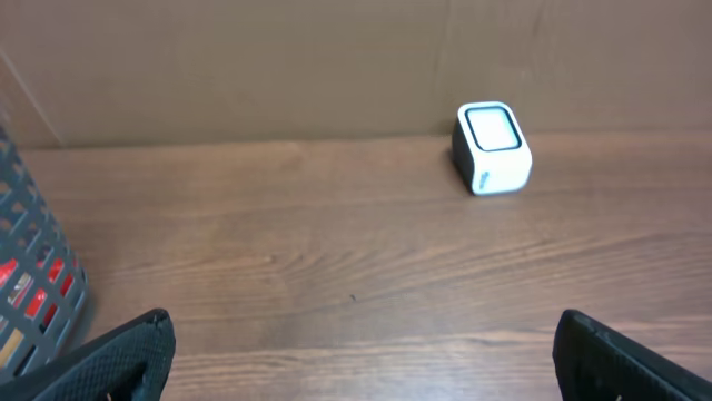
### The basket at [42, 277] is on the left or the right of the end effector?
left

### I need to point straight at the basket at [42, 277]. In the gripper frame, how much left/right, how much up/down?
283 millimeters left and 132 millimeters down

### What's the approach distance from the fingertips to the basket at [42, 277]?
about 188 millimeters

